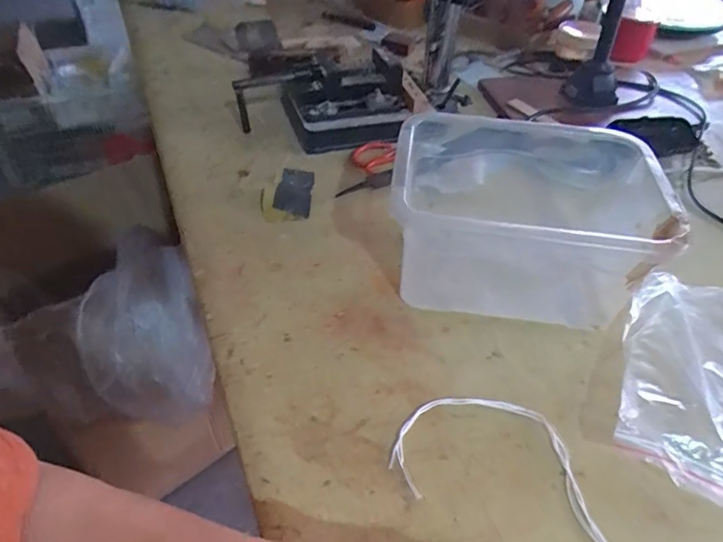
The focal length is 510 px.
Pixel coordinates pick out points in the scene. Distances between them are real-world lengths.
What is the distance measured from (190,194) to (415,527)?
0.448m

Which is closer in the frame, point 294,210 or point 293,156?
point 294,210

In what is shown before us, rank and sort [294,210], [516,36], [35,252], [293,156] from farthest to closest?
[35,252]
[516,36]
[293,156]
[294,210]

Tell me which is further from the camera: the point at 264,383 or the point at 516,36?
the point at 516,36

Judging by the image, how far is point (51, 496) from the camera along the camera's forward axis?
328 mm

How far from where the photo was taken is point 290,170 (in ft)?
2.106

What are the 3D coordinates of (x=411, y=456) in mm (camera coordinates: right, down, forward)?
(37, 140, 388)

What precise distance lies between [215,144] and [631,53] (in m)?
0.821

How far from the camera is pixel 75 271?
0.920m

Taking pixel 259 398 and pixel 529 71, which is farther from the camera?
pixel 529 71

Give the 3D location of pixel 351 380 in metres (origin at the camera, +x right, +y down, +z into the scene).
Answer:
(-0.009, 0.093, 0.436)

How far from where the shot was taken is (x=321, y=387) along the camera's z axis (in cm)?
43.0

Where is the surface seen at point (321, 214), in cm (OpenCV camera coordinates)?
(-4.7, -6.5, 59.2)

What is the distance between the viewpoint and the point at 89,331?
0.699m

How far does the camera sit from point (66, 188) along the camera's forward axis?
1.066m

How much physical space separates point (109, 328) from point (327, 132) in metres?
0.397

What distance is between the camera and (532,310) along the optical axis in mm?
505

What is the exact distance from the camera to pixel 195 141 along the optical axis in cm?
67.0

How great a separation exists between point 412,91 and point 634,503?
57.3 cm

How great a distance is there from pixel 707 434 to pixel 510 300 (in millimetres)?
192

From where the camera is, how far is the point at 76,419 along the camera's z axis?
777mm

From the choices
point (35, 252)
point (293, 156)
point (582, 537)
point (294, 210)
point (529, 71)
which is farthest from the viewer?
point (35, 252)

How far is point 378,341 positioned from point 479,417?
10.9cm
